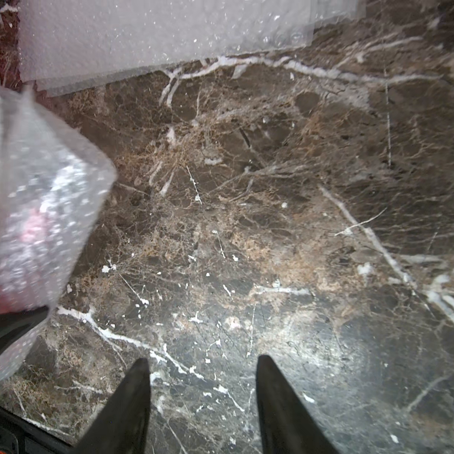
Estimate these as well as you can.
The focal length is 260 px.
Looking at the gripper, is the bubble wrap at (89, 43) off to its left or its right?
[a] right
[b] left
[b]
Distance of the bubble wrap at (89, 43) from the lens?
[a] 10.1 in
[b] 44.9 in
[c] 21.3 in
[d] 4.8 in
[a]
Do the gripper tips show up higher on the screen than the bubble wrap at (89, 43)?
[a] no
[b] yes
[a]
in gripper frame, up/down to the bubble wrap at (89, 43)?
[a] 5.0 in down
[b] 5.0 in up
[b]
